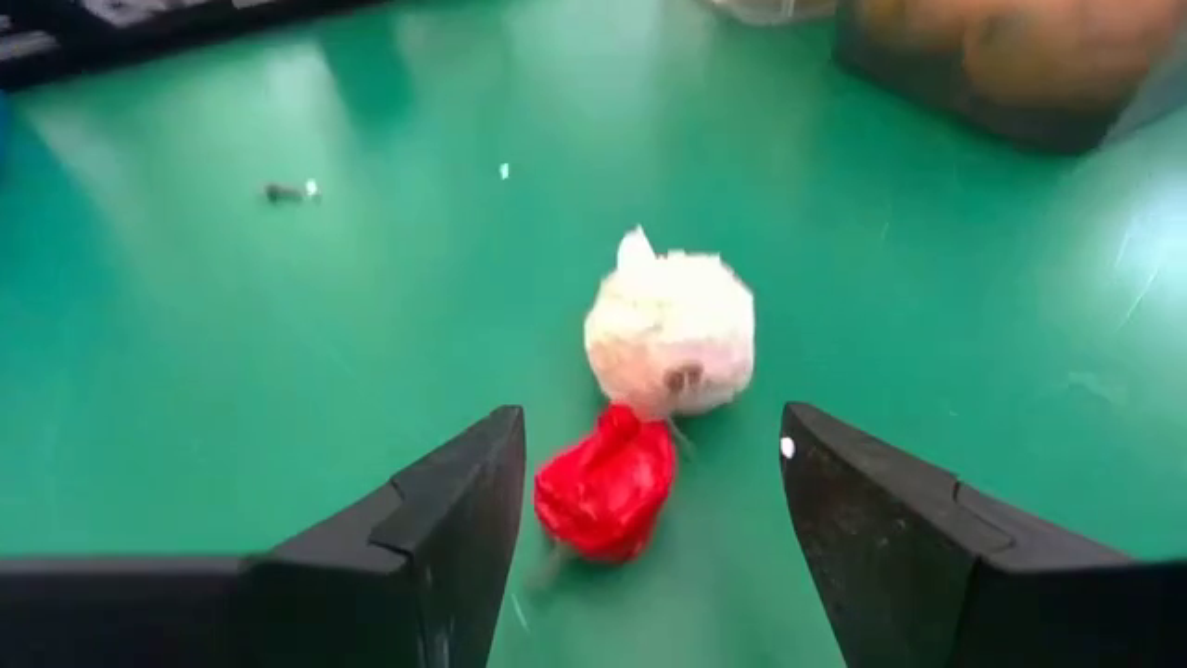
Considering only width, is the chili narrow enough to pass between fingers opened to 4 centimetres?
yep
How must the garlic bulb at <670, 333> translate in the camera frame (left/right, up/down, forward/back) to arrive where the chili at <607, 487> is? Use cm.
1.5 centimetres left, 3.3 centimetres down and 1.4 centimetres back
